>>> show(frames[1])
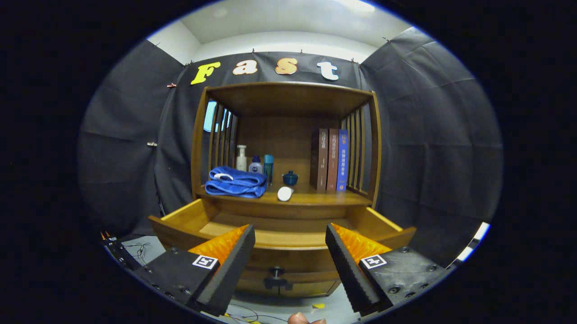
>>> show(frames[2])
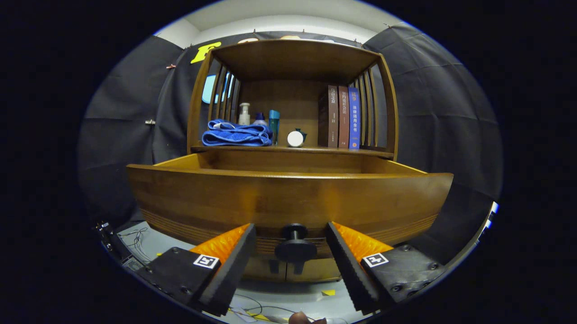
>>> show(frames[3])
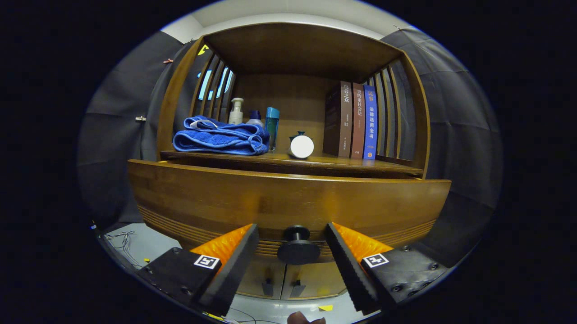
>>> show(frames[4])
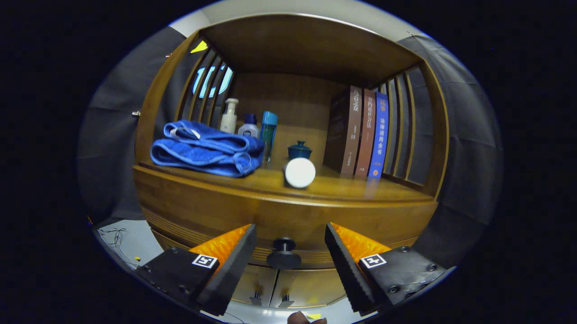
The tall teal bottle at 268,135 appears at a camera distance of 354 mm.
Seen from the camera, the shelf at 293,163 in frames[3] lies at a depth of 208 mm.
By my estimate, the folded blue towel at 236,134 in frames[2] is 335 mm from the camera.
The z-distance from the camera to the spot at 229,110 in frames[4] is 345 mm.
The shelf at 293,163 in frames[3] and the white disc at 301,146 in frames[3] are 36 mm apart.
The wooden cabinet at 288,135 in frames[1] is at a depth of 706 mm.
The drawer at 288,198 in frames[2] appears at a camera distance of 131 mm.
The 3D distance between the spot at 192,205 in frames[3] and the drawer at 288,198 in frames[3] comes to 110 mm.
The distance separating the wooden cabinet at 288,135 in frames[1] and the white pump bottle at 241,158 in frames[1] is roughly 266 mm.
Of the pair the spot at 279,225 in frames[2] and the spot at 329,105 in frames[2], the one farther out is the spot at 329,105 in frames[2].
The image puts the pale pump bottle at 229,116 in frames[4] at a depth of 346 mm.
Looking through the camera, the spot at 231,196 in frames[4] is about 137 mm away.
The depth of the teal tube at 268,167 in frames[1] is 576 mm.
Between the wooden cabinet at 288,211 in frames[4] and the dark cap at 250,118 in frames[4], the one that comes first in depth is the wooden cabinet.
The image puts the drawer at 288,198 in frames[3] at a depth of 134 mm.
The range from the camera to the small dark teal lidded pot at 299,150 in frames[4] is 382 mm.
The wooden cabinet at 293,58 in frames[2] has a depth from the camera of 383 mm.
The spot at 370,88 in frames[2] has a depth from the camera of 416 mm.
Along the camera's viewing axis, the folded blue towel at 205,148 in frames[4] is 179 mm out.
